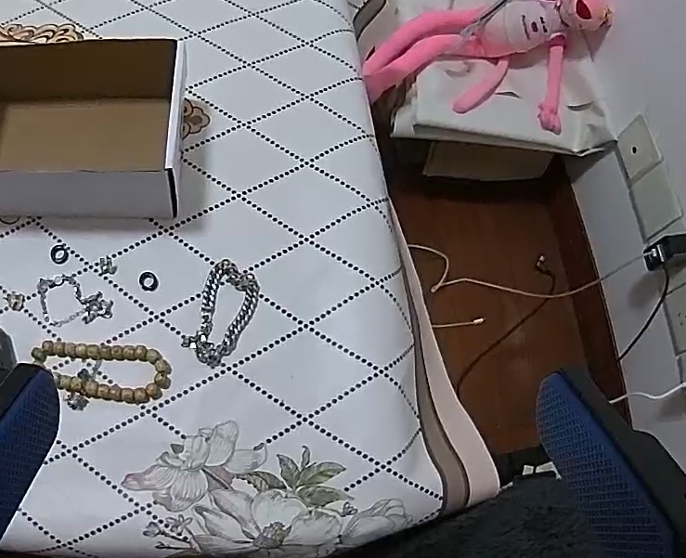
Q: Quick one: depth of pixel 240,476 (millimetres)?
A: 365 mm
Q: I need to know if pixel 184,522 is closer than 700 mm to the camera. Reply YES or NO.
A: YES
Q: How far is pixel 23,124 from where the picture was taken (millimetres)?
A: 417 mm
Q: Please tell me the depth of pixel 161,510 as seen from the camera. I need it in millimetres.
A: 345 mm
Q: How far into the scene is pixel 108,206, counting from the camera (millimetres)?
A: 393 mm
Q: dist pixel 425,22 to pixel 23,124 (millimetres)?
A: 665 mm
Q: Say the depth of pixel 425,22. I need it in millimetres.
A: 856 mm
